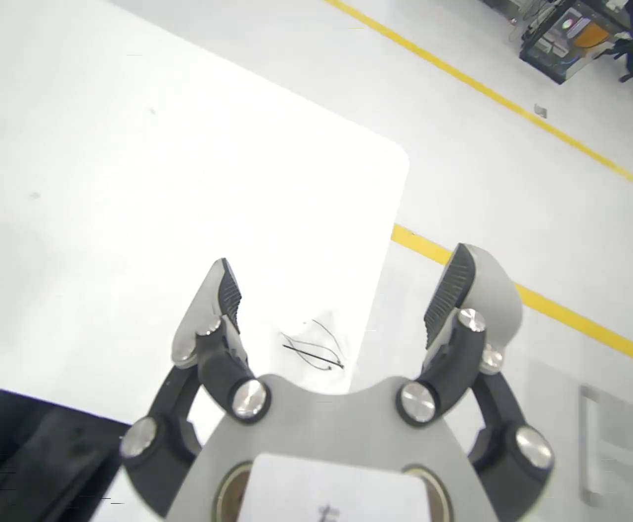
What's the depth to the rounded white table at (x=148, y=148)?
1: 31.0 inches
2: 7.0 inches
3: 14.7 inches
3: 14.7 inches
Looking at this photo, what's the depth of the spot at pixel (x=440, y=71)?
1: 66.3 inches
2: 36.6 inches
1: 66.3 inches
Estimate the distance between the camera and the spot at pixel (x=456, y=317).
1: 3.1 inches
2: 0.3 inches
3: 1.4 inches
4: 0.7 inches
1: 3.1 inches
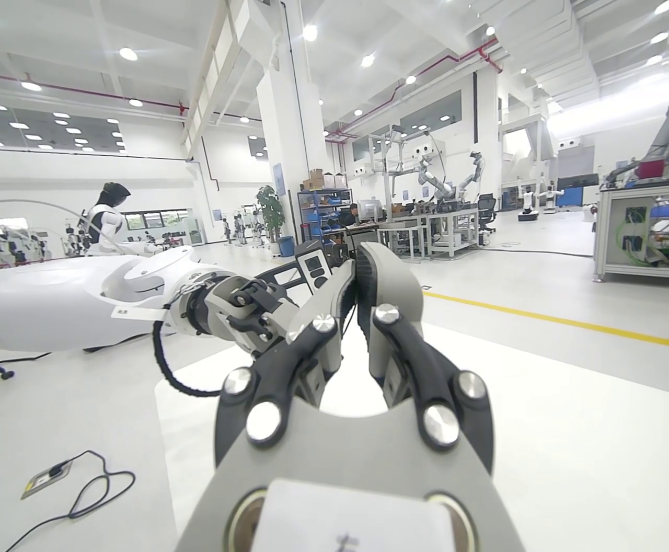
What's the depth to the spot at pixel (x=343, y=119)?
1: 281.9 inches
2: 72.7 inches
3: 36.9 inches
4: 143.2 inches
1: 281.9 inches
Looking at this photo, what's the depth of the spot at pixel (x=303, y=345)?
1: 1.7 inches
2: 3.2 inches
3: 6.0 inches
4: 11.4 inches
2: 3.2 inches
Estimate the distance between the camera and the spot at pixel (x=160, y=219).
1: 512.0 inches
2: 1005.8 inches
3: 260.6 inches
3: 260.6 inches
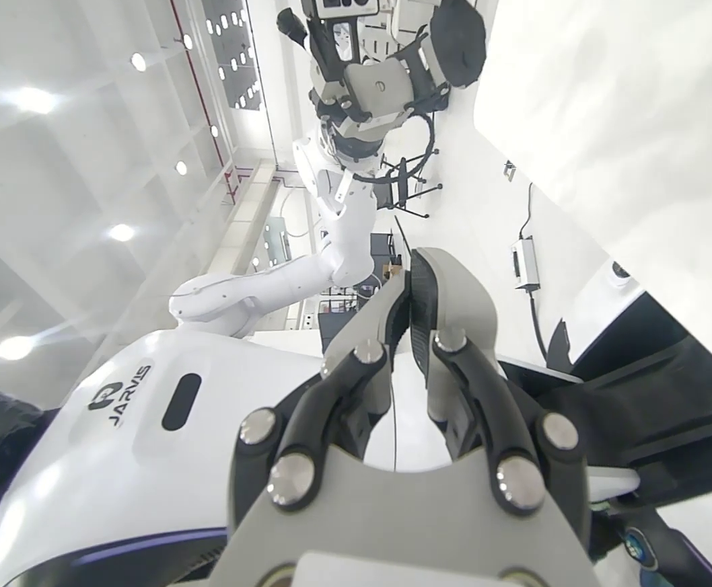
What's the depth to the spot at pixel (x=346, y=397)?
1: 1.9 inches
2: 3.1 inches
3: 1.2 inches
2: 3.1 inches
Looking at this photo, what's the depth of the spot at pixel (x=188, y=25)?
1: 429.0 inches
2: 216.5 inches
2: 216.5 inches
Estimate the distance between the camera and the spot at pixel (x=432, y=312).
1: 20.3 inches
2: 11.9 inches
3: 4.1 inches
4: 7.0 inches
3: 4.1 inches
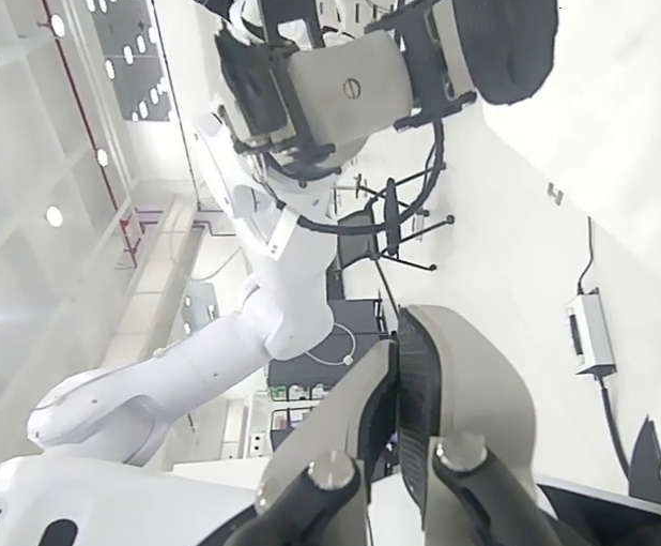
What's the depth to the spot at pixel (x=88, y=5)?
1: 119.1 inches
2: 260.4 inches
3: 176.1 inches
2: 260.4 inches
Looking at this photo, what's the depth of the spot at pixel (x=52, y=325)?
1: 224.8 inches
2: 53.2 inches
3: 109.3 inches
1: 224.8 inches
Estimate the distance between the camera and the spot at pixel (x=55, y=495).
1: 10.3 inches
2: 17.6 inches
2: 17.6 inches
